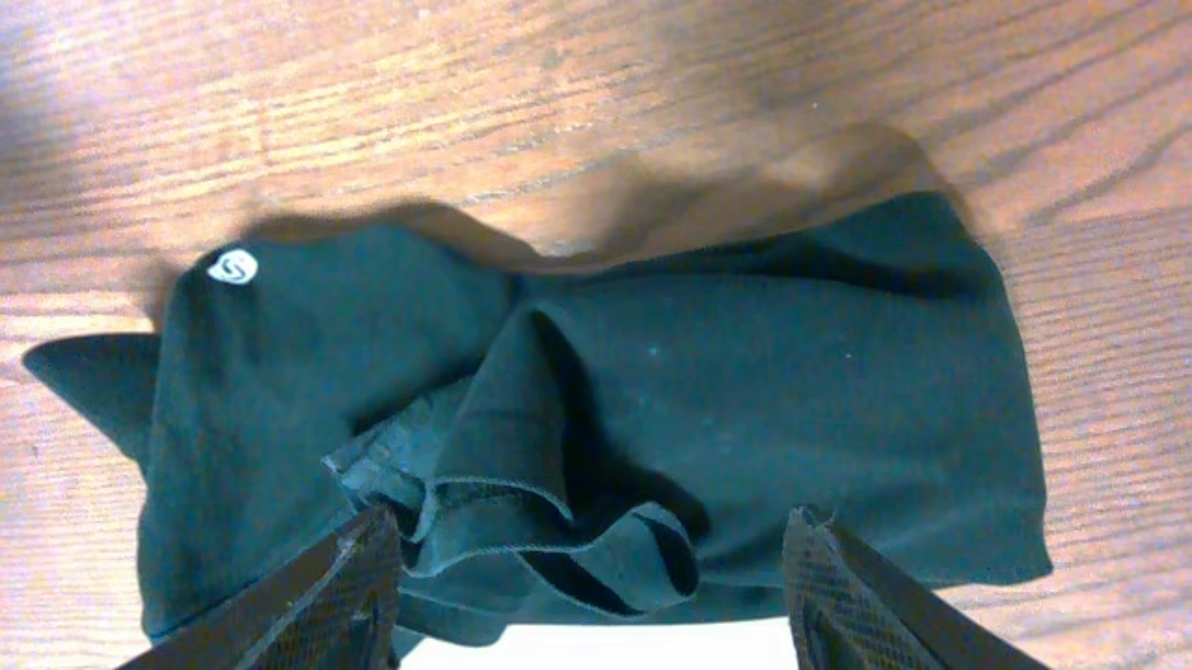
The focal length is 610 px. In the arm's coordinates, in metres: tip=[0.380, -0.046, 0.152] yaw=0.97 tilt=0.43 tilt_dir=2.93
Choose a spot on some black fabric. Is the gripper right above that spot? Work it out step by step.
Black fabric: at (593, 421)
Spot straight below the gripper: (650, 420)
Offset right in the picture: about -0.021 m
Offset up in the picture: about -0.002 m
Picture right, in the arm's axes = (cos(yaw), sin(yaw)) = (cos(0.97), sin(0.97)) = (0.565, 0.825)
Picture up, in the arm's axes = (-sin(yaw), cos(yaw)) = (-0.825, 0.565)
Move = offset right * picture right + offset up * picture up = -0.021 * (0.565, 0.825) + (-0.002) * (-0.825, 0.565) = (-0.010, -0.018) m
Goal = tip + move = (0.380, -0.046) + (-0.010, -0.018) = (0.370, -0.064) m
Distance to move = sqrt((-0.010)^2 + (-0.018)^2) = 0.021 m
Lined up (within 0.02 m)? 0.021 >= 0.02, so no
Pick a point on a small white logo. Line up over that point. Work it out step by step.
Small white logo: at (233, 268)
Spot straight below the gripper: (650, 420)
Offset right in the picture: about -0.177 m
Offset up in the picture: about 0.055 m
Picture right, in the arm's axes = (cos(yaw), sin(yaw)) = (cos(0.97), sin(0.97)) = (0.565, 0.825)
Picture up, in the arm's axes = (-sin(yaw), cos(yaw)) = (-0.825, 0.565)
Move = offset right * picture right + offset up * picture up = -0.177 * (0.565, 0.825) + 0.055 * (-0.825, 0.565) = (-0.145, -0.115) m
Goal = tip + move = (0.380, -0.046) + (-0.145, -0.115) = (0.235, -0.161) m
Distance to move = sqrt((-0.145)^2 + (-0.115)^2) = 0.185 m
Lined up already (within 0.02 m)? 0.185 >= 0.02, so no
